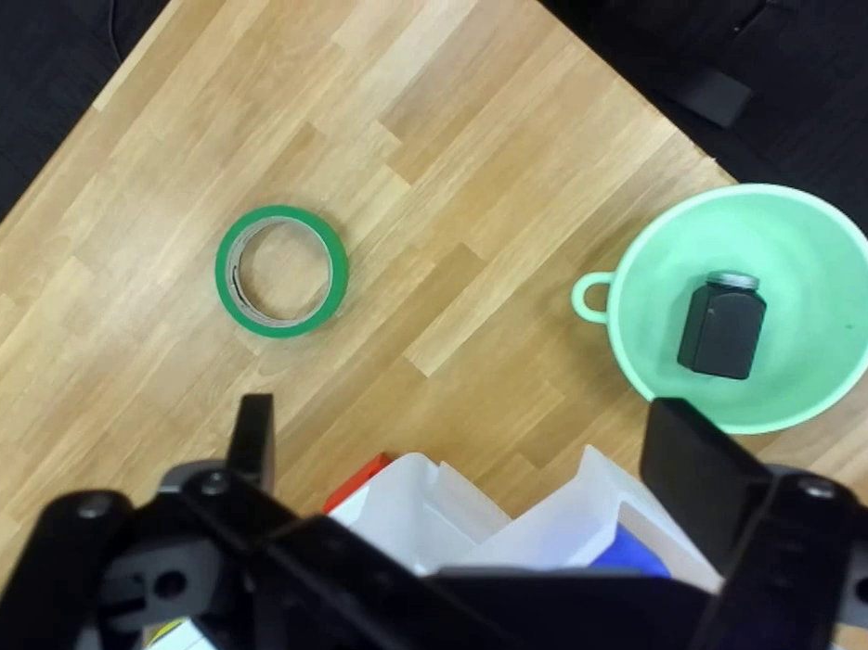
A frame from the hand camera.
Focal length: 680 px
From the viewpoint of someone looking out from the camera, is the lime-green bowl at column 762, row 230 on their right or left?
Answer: right
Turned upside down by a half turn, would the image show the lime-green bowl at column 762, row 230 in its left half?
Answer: yes
